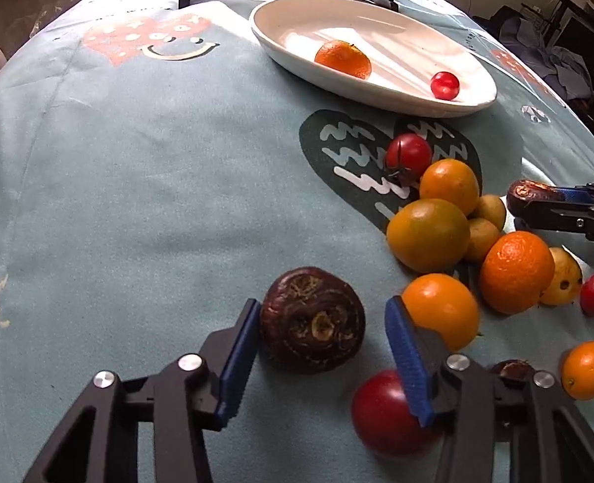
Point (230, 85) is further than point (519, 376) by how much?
4.1 inches
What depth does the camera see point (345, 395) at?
4.6 inches
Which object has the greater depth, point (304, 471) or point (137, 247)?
point (137, 247)
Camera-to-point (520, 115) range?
10.6 inches
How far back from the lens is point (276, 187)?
6.6 inches
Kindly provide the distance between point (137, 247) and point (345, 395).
4.7 inches
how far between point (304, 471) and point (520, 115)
15.7 inches
